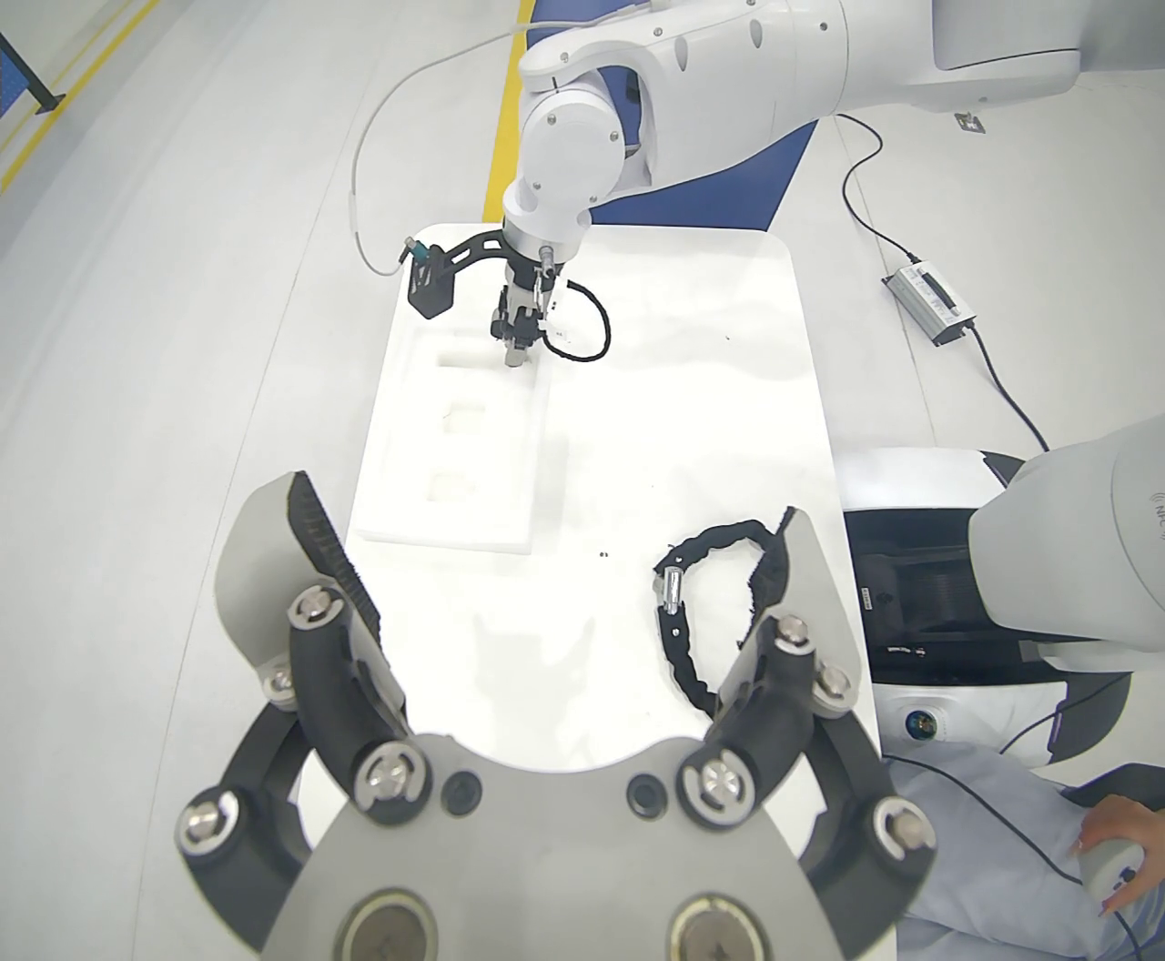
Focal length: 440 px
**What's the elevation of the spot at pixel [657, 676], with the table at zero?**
Measured up from the table, the spot at pixel [657, 676] is at 0.0 centimeters.

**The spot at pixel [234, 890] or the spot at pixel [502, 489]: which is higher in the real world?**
The one that's higher is the spot at pixel [234, 890].

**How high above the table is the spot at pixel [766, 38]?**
The spot at pixel [766, 38] is 36.1 centimeters above the table.

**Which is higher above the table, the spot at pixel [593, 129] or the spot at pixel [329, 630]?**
The one that's higher is the spot at pixel [329, 630].

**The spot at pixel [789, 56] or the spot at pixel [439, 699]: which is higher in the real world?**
The one that's higher is the spot at pixel [789, 56].

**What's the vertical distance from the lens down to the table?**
The lens's height over the table is 50.1 centimeters.

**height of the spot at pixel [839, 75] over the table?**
The spot at pixel [839, 75] is 34.4 centimeters above the table.

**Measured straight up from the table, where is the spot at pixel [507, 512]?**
The spot at pixel [507, 512] is 3.8 centimeters above the table.

